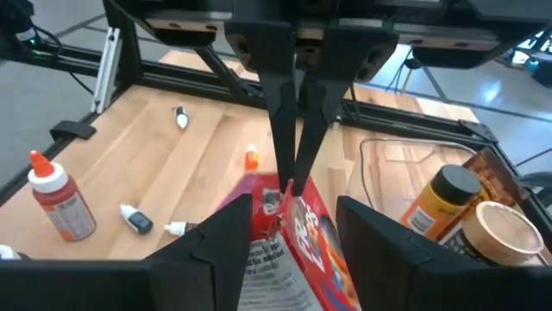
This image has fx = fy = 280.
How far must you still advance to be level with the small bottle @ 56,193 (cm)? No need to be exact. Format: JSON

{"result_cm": 14}

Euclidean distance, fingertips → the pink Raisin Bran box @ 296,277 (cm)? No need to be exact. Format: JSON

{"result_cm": 3}

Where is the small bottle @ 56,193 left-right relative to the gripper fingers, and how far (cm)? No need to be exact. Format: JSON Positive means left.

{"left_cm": 22}

